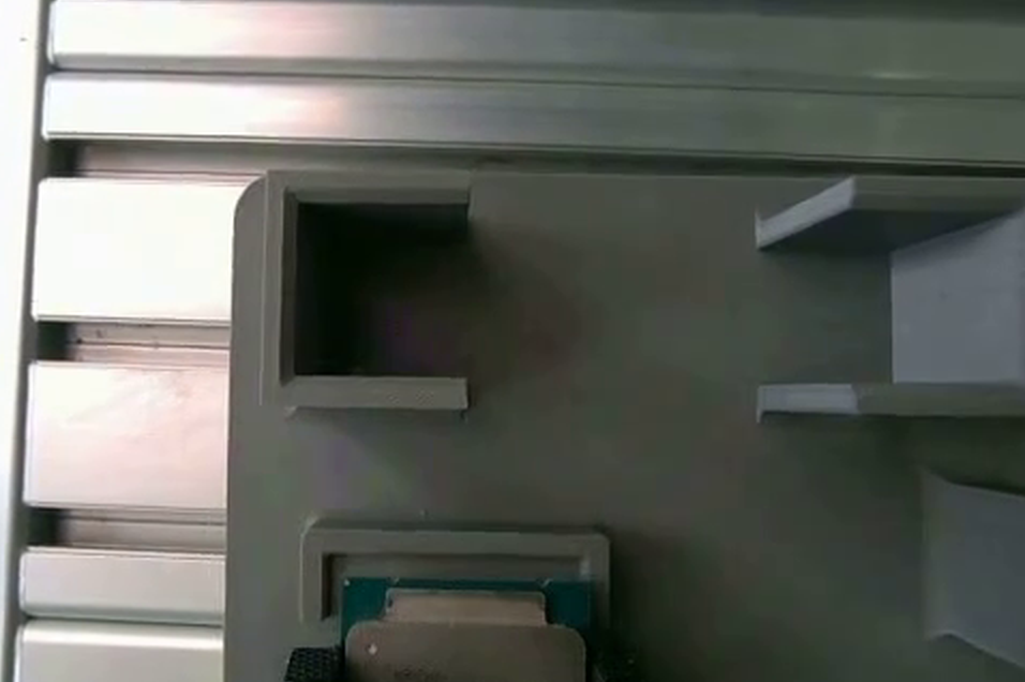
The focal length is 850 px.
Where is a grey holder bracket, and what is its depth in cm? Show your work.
Position in the image: (970, 245)
Opposite edges: (909, 179), (909, 414)
Apparent size = 414 - 179 = 235 px
True size ~ 3.8 cm
Depth = focal length * true size / apparent size = 850 * 3.8 / 235 = 13.7 cm
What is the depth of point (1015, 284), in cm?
13.7
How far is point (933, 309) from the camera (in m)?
0.158
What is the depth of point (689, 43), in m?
0.184
